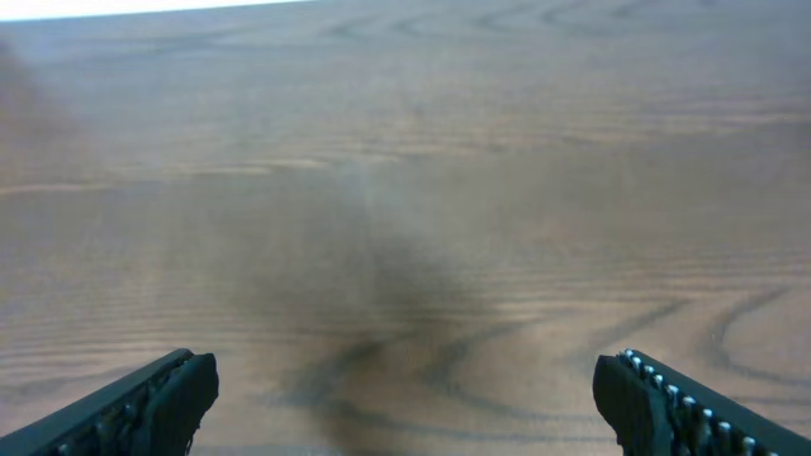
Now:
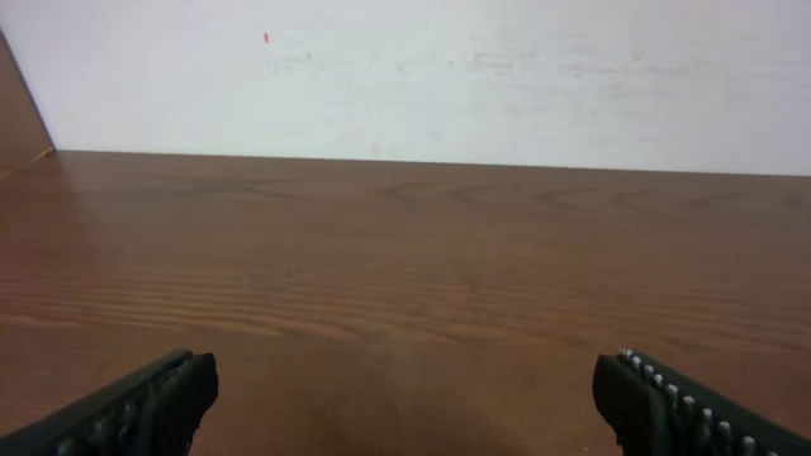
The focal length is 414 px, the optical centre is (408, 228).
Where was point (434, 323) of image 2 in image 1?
[387, 148]
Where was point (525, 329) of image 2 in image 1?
[458, 143]
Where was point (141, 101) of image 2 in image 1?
out of view
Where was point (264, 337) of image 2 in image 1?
[257, 176]
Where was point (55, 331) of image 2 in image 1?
[92, 195]
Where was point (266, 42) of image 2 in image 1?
out of view
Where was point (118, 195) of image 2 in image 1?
[79, 69]
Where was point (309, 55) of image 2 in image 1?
out of view
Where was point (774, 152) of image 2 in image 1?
out of view
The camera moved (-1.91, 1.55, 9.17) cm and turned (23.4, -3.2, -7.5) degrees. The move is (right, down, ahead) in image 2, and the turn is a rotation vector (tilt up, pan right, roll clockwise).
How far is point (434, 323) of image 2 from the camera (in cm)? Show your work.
In image 1: (387, 148)
Lens distortion: small
Corrected for the turn = (387, 148) rotated by (-23.4, 3.2, 7.5) degrees = (410, 319)
Shift in x = 410 - 434 = -24 px
Pixels from centre = 410 - 408 = 2 px
Depth = (focal length × move right - pixels from centre × move ahead) / shift = (414 × (-1.91) - 2 × 9.17) / (-24) = (-790.74 - 18.34) / (-24) = -809.08 / (-24) = 33.7 cm
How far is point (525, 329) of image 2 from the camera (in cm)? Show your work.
In image 1: (458, 143)
Lens distortion: small
Corrected for the turn = (458, 143) rotated by (-23.4, 3.2, 7.5) degrees = (482, 323)
Shift in x = 482 - 525 = -43 px
Pixels from centre = 482 - 408 = 74 px
Depth = (focal length × move right - pixels from centre × move ahead) / shift = (414 × (-1.91) - 74 × 9.17) / (-43) = (-790.74 - 678.58) / (-43) = -1469.32 / (-43) = 34.2 cm
